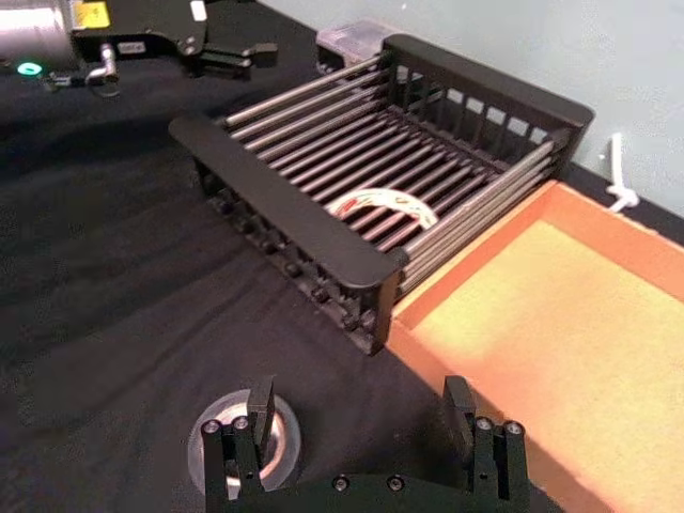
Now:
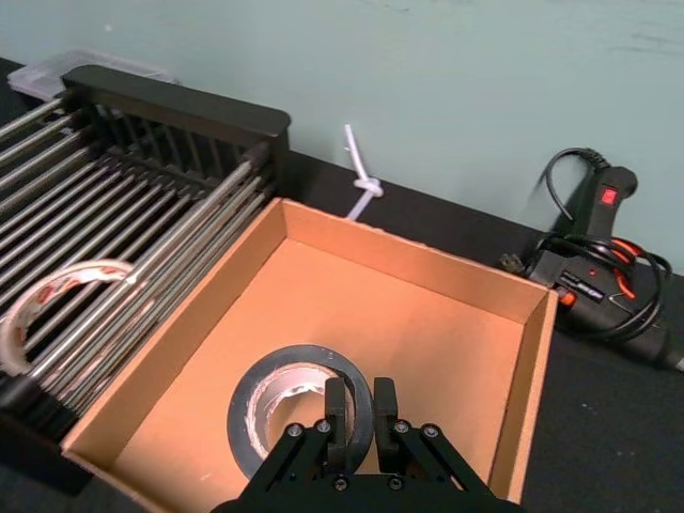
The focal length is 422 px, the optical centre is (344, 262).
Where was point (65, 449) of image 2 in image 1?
[394, 315]
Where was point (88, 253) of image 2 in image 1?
[377, 183]
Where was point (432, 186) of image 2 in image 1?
out of view
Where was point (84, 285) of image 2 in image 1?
[375, 208]
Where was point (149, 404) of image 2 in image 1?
[427, 311]
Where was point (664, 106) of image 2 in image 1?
out of view
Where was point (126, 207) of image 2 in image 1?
[400, 157]
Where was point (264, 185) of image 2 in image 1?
[548, 166]
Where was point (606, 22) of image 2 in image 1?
out of view
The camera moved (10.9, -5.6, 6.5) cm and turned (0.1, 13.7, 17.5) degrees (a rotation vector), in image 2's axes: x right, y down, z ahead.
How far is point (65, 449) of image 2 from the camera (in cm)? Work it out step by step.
Match in image 1: (394, 315)
Lens distortion: small
Without the rotation = (394, 315) rotated by (-0.1, -13.7, -17.5) degrees = (308, 313)
Parallax in x = 308 − 65 = 243 px
Pixels from centre = 308 − 344 = -36 px
Depth = (focal length × move right − pixels from centre × move ahead) ÷ parallax = (422 × 10.9 − (-36) × 6.5) ÷ 243 = (4599.8 − (-234)) ÷ 243 = 4833.8 ÷ 243 = 19.9 cm
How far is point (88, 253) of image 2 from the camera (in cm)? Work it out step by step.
Match in image 1: (377, 183)
Lens distortion: small
Without the rotation = (377, 183) rotated by (-0.1, -13.7, -17.5) degrees = (251, 192)
Parallax in x = 251 − 88 = 163 px
Pixels from centre = 251 − 344 = -93 px
Depth = (focal length × move right − pixels from centre × move ahead) ÷ parallax = (422 × 10.9 − (-93) × 6.5) ÷ 163 = (4599.8 − (-604.5)) ÷ 163 = 5204.3 ÷ 163 = 31.9 cm
